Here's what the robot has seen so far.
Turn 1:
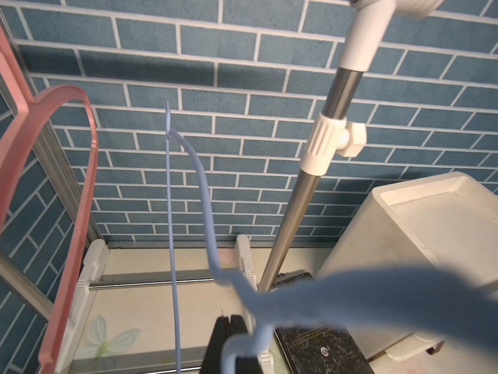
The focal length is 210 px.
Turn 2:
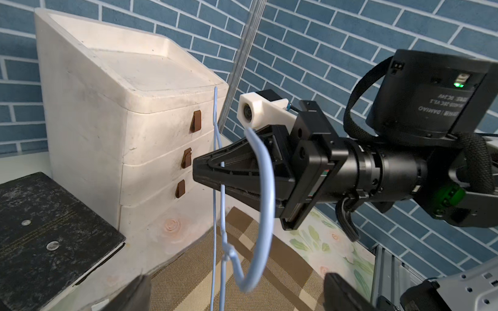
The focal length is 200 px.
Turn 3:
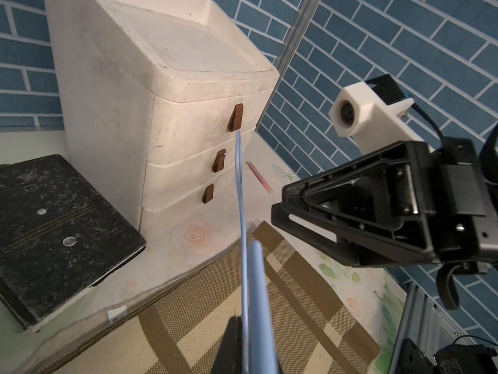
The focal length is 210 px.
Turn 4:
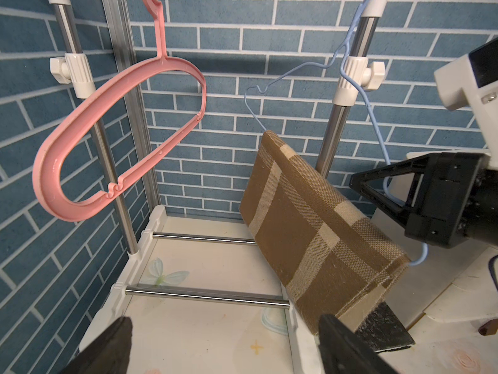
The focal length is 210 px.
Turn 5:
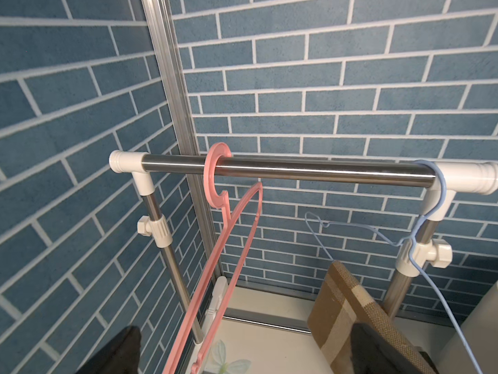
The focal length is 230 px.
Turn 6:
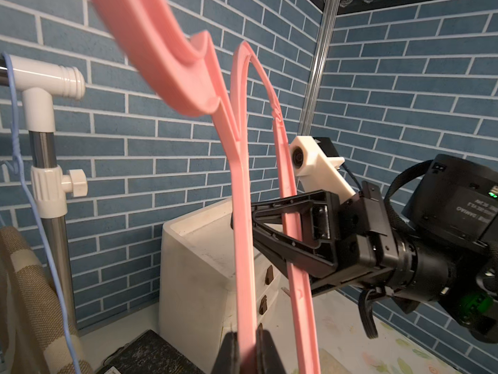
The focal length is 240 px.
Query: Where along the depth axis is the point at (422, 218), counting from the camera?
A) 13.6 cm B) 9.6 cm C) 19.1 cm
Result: C)
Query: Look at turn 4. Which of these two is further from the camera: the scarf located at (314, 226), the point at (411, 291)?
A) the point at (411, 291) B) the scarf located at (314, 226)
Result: A)
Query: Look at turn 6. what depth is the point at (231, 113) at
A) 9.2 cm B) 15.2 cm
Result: A)
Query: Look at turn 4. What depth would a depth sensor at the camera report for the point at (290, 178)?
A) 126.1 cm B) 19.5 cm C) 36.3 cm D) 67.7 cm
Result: C)
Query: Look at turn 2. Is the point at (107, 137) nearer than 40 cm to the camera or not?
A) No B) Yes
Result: B)
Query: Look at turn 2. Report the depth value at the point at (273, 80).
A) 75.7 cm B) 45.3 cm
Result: A)
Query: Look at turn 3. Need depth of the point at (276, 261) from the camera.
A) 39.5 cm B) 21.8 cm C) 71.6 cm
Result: A)
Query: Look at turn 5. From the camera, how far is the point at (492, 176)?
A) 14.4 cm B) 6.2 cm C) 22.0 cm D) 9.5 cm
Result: C)
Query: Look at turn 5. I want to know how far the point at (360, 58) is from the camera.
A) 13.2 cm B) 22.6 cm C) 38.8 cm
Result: C)
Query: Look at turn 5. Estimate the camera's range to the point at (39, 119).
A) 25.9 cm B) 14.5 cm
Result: A)
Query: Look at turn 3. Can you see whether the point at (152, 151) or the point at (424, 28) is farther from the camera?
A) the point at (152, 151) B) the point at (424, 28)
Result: B)
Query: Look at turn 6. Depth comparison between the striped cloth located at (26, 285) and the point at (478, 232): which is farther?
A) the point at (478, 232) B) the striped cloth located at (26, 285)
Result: B)
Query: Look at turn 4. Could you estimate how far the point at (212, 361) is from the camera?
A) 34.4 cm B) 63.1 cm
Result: A)
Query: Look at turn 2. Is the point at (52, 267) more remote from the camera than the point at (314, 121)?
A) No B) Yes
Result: B)
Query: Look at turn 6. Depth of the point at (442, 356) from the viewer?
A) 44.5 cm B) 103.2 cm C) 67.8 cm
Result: C)
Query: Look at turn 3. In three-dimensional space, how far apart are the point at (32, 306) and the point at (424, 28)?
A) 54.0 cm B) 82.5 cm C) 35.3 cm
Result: B)
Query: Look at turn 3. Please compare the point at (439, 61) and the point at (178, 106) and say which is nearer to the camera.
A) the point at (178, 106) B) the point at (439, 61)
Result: A)
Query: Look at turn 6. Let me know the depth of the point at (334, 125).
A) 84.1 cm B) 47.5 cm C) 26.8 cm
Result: A)
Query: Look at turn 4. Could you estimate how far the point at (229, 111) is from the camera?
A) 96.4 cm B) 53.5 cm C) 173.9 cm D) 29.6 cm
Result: B)
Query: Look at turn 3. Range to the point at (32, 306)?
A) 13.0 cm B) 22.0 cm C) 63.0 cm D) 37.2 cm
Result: B)
